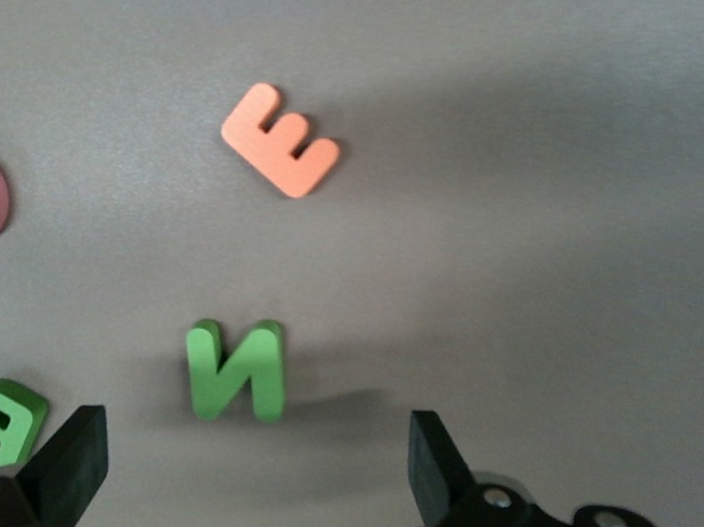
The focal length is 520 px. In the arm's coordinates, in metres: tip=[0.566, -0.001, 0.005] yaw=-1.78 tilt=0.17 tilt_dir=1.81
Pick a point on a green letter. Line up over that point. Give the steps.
Green letter: at (258, 357)
Spot straight below the gripper: (264, 420)
Gap right in the picture: about 0.000 m
Gap up in the picture: about 0.025 m
Picture right, in the arm's axes = (cos(yaw), sin(yaw)) = (cos(-1.78), sin(-1.78)) = (-0.208, -0.978)
Picture up, in the arm's axes = (-sin(yaw), cos(yaw)) = (0.978, -0.208)
Move = gap right * picture right + gap up * picture up = 0.000 * (-0.208, -0.978) + 0.025 * (0.978, -0.208) = (0.024, -0.005) m
Target = tip + move = (0.566, -0.001) + (0.024, -0.005) = (0.590, -0.006) m
Length of the move = sqrt(0.024^2 + (-0.005)^2) = 0.025 m
Already lined up (within 0.02 m)? 0.025 >= 0.02, so no
